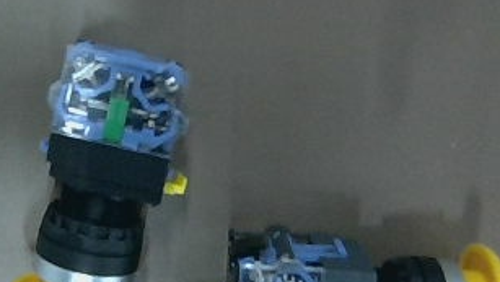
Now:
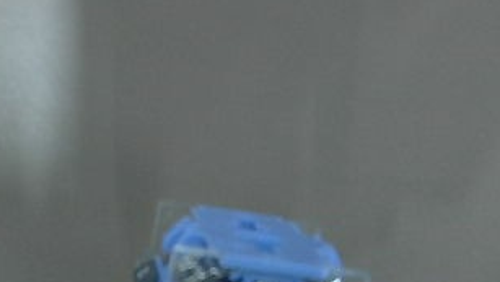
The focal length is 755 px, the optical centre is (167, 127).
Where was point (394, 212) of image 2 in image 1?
[241, 76]
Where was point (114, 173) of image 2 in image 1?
[24, 50]
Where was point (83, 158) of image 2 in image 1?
[0, 39]
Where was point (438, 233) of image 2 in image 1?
[277, 92]
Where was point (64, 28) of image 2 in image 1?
out of view
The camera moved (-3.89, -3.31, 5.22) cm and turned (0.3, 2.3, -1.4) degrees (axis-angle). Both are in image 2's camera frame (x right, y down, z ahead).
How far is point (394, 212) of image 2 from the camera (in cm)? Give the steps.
Match in image 1: (241, 76)
Lens distortion: small
Without the rotation = (241, 76) rotated by (-0.3, -2.3, 1.4) degrees = (212, 82)
Parallax in x = 212 - 394 = -182 px
Pixels from centre = 212 - 167 = 45 px
Depth = (focal length * move right - pixels from centre * move ahead) / parallax = (755 * (-3.89) - 45 * 5.22) / (-182) = (-2936.95 - 234.9) / (-182) = -3171.85 / (-182) = 17.4 cm
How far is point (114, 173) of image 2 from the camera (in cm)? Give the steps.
Match in image 1: (24, 50)
Lens distortion: small
Without the rotation = (24, 50) rotated by (-0.3, -2.3, 1.4) degrees = (-6, 49)
Parallax in y = 49 - 173 = -124 px
Pixels from centre = 49 - 127 = -78 px
Depth = (focal length * move down - pixels from centre * move ahead) / parallax = (755 * (-3.31) - (-78) * 5.22) / (-124) = (-2499.05 - (-407.16)) / (-124) = -2091.89 / (-124) = 16.9 cm
